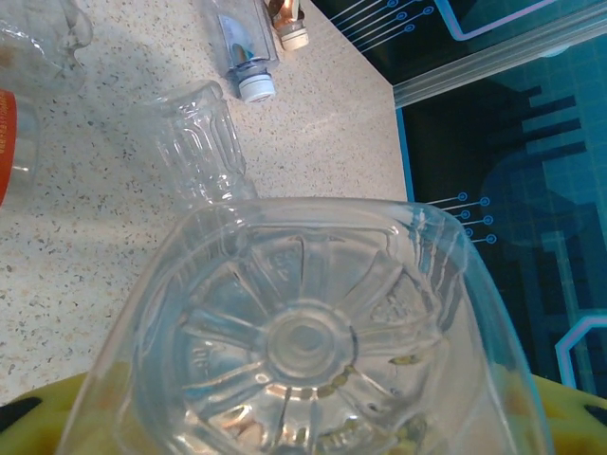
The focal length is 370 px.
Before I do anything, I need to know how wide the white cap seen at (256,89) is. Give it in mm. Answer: 22 mm
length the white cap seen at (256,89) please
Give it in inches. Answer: 1.3 in
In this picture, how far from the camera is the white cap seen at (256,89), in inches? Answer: 13.3 in
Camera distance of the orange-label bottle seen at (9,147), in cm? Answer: 15.1 cm
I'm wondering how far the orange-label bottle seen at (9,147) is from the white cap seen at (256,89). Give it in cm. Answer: 22.3 cm
